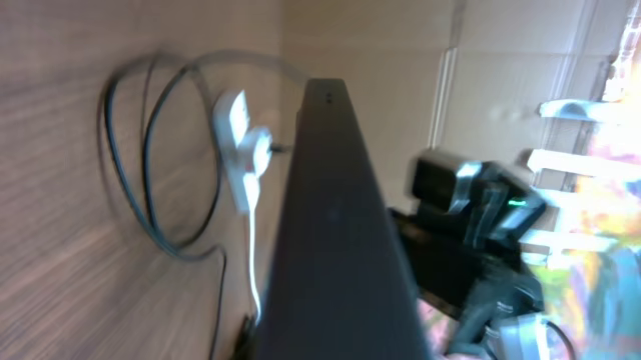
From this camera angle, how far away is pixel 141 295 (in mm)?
276

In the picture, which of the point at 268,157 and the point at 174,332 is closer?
the point at 174,332

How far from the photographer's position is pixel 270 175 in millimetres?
808

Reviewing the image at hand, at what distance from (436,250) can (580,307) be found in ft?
3.984

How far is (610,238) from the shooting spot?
1.009 m

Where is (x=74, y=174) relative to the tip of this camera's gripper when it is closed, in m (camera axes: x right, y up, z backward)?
(-0.150, 0.037, -0.102)

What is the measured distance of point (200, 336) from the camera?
0.410m

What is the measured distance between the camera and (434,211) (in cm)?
27.2

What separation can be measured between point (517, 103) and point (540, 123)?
9.2 centimetres

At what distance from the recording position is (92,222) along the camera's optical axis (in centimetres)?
21.5

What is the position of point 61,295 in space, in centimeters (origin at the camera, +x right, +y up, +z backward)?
(-15.5, -6.9, -19.2)

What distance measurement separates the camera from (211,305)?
1.459ft

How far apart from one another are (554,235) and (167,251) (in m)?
1.128

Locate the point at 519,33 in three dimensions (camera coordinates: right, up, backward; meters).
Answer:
(0.503, 0.374, -0.818)

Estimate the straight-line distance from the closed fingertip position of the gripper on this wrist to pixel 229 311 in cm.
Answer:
48.5

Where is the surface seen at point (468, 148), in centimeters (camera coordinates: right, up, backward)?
(42.0, 9.2, -92.7)

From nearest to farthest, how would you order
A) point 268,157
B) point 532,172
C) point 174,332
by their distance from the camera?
point 174,332
point 268,157
point 532,172

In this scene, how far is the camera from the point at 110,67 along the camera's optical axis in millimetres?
223

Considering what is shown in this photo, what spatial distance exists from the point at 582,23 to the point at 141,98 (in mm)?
1019

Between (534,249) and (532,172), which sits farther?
(534,249)

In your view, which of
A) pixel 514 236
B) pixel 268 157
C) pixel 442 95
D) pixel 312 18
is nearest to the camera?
pixel 514 236

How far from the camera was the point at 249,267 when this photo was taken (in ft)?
2.082

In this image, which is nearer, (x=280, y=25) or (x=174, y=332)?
(x=174, y=332)

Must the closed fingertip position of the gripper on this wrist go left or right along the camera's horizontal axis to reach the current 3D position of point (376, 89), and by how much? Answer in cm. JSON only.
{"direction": "right", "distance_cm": 14.9}

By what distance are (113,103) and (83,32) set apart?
47 millimetres

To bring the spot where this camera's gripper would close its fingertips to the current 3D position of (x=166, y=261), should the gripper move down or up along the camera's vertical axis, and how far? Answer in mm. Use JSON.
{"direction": "down", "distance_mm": 46}

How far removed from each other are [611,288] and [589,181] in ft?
1.377
